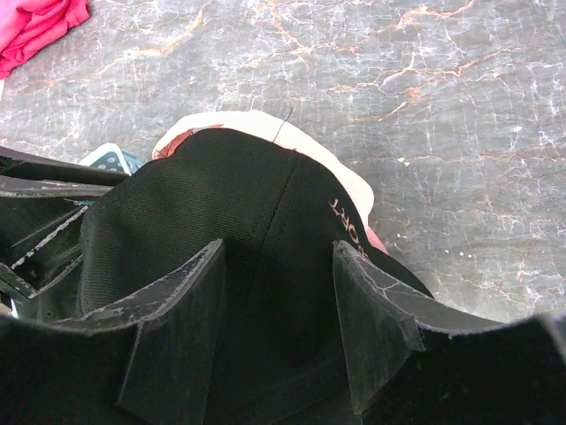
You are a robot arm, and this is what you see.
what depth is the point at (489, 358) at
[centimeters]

About 4 centimeters

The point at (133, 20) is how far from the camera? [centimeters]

About 49 centimeters

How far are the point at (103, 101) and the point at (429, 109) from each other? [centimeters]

About 43 centimeters

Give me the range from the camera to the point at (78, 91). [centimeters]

About 51 centimeters

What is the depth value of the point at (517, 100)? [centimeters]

About 33 centimeters

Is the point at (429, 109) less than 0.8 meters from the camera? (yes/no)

Yes

